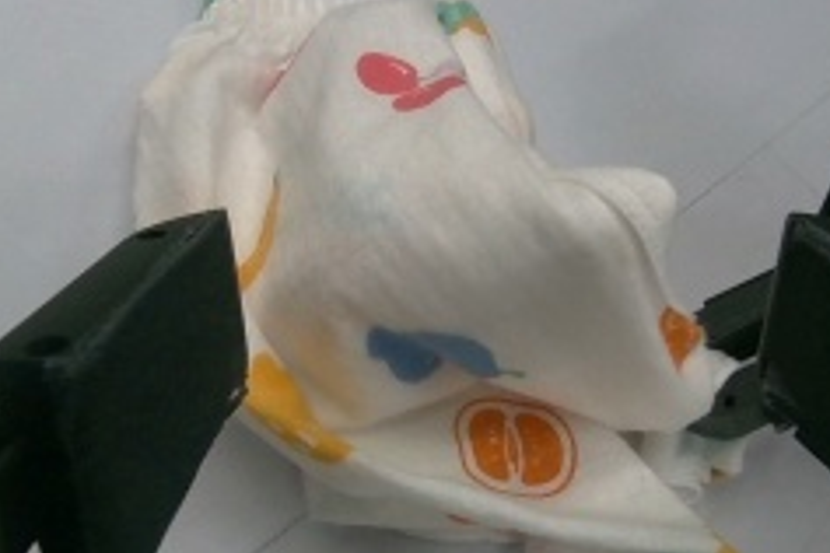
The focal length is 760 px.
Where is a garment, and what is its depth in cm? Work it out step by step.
Position in the image: (439, 225)
Opposite edges: (302, 475), (575, 169)
Size in the image = sqrt((575 - 302)^2 + (475 - 169)^2) = 410 px
True size ≈ 7.5 cm
Depth = focal length * true size / size in the image = 760 * 7.5 / 410 = 13.9 cm
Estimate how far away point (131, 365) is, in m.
0.079
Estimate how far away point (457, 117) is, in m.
0.144
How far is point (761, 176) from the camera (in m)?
0.277
